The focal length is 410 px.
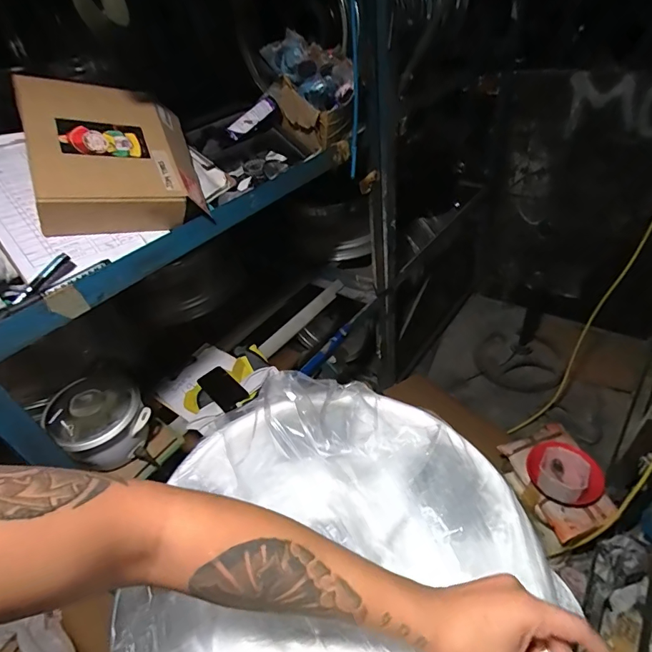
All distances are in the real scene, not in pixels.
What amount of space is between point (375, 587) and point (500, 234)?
226.4 cm

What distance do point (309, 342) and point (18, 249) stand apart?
1.683 metres

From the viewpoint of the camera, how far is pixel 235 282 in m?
1.629

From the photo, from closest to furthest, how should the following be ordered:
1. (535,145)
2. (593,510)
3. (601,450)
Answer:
(593,510)
(601,450)
(535,145)

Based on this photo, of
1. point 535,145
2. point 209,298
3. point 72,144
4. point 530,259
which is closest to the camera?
point 72,144

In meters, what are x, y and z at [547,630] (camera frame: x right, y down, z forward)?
(0.180, 0.246, 0.334)

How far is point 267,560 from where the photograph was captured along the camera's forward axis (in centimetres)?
32.2

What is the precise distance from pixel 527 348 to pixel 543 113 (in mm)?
1102

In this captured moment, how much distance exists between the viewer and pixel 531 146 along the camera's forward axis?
6.440 ft

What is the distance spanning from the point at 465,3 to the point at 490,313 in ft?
4.907

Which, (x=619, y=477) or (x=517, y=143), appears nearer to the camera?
(x=619, y=477)

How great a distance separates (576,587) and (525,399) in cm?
87.3

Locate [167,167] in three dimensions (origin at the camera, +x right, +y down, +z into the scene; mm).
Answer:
(-262, -262, 684)

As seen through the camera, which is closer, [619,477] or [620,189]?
[619,477]

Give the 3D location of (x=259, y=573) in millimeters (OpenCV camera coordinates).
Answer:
(-51, 190, 318)

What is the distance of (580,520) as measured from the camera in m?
1.184

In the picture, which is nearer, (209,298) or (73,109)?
(73,109)

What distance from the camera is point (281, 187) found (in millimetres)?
870

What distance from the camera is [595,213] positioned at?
2031mm

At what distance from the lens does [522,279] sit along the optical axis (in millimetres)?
2372

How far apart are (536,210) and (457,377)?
3.147 feet

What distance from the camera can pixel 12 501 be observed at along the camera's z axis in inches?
9.87

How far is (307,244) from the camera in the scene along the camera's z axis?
1.684 meters
